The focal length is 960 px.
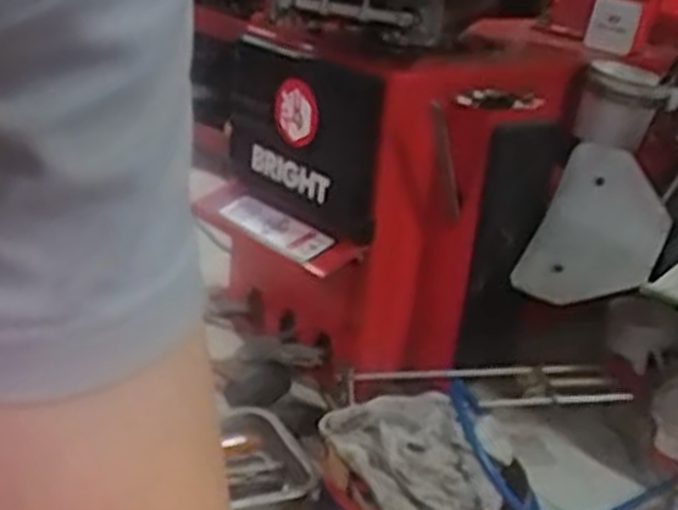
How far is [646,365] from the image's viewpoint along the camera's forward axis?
1.394 m

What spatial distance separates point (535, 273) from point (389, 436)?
12.95 inches

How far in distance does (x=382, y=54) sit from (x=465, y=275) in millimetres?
323

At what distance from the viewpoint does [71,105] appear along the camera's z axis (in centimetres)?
22.9

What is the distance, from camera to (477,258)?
1305 millimetres

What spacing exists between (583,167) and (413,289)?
285 mm

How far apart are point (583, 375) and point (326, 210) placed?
1.399 ft

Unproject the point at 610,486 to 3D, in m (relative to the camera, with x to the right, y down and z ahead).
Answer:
(0.357, 0.304, 1.277)

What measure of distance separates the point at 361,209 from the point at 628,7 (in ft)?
1.662

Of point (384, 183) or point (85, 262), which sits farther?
point (384, 183)

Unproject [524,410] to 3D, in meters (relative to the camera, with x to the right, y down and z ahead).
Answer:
(0.265, 0.222, 1.379)

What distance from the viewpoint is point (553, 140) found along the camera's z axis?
52.50 inches

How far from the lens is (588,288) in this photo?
124.7 centimetres

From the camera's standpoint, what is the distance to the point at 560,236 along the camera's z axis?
129.3 cm

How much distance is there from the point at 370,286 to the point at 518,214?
231mm

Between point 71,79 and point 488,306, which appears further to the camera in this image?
point 488,306

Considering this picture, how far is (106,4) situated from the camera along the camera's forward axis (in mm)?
225

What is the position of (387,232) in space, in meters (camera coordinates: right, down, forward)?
(0.067, -0.032, 1.338)

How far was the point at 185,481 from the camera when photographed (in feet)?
0.944

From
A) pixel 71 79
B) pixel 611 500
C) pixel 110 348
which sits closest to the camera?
pixel 71 79

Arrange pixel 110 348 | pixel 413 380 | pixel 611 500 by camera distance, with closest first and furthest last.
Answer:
pixel 110 348
pixel 611 500
pixel 413 380

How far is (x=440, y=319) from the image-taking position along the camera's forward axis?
1345 mm
